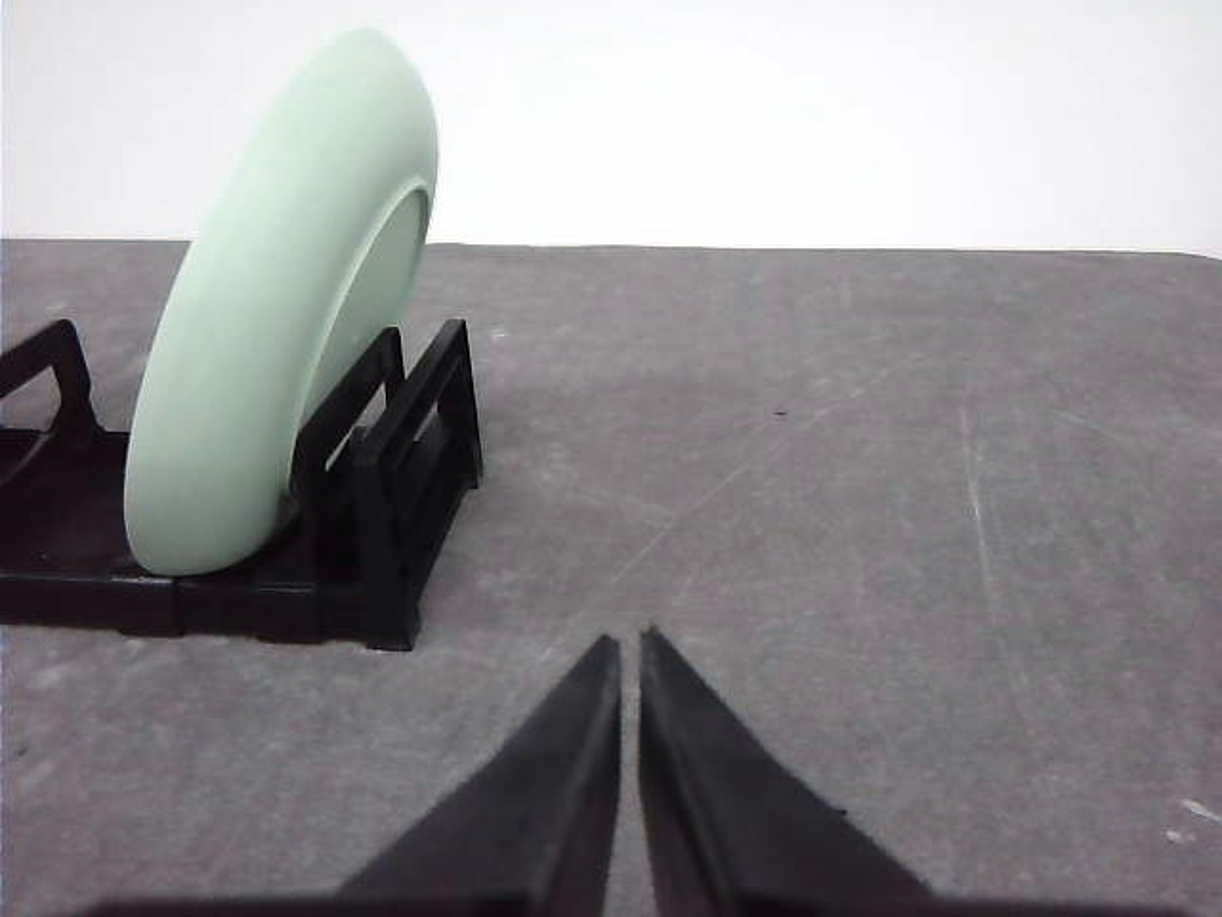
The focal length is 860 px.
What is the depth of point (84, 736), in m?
0.28
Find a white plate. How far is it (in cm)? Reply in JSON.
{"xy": [298, 268], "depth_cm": 23.4}
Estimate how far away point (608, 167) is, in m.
0.69
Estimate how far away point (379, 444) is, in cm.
28.1
